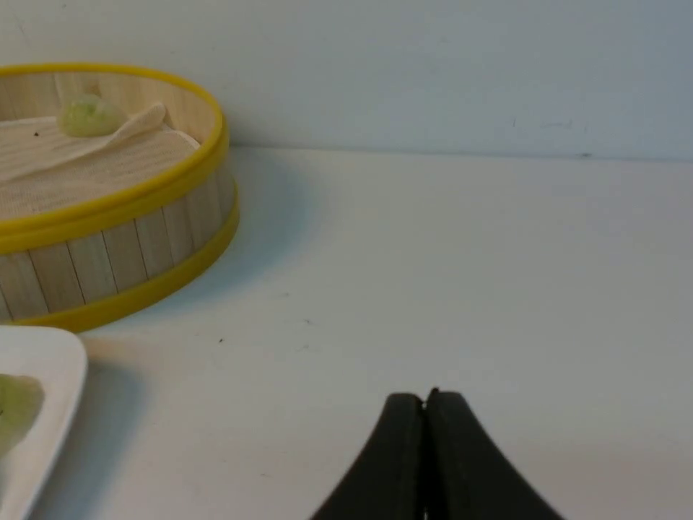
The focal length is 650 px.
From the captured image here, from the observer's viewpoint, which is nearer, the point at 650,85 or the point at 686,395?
the point at 686,395

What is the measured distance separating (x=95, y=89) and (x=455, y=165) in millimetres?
289

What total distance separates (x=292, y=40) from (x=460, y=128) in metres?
0.15

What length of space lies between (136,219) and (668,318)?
30.1cm

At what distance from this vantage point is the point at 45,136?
0.50 m

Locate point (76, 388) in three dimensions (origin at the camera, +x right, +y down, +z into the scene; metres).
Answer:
(-0.122, 0.059, 0.306)

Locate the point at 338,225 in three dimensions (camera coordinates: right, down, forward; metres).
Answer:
(-0.006, -0.024, 0.451)

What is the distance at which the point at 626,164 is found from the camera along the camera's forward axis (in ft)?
1.71

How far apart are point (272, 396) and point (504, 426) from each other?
112mm

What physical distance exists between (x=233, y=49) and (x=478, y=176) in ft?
0.70

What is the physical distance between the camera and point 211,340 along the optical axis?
357 mm

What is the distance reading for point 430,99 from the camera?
0.52m

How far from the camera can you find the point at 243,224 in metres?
0.46

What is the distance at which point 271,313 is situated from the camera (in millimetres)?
376

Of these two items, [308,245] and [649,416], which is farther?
[308,245]

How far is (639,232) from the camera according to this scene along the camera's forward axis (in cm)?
43.7

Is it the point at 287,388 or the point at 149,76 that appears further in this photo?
the point at 149,76

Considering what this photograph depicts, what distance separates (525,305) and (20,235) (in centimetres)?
26.8

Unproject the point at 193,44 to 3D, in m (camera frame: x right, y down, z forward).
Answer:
(-0.119, -0.168, 0.522)

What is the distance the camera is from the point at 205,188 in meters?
0.40

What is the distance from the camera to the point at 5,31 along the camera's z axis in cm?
53.4
